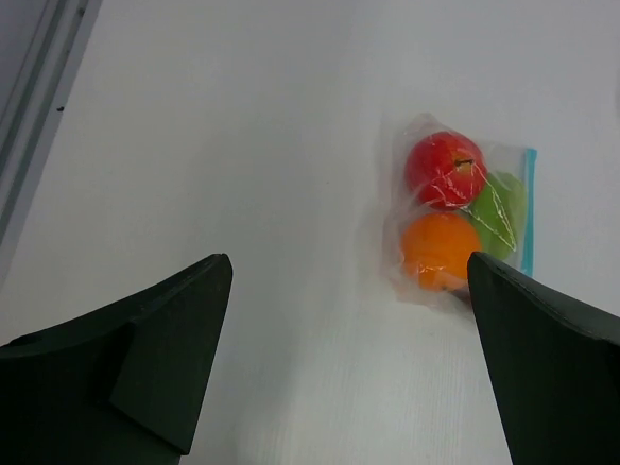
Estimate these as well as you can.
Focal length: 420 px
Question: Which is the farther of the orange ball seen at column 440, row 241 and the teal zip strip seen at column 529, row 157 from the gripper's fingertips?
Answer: the teal zip strip

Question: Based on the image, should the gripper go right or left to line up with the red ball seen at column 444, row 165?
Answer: right

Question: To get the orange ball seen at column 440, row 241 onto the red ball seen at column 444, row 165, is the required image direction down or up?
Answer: up

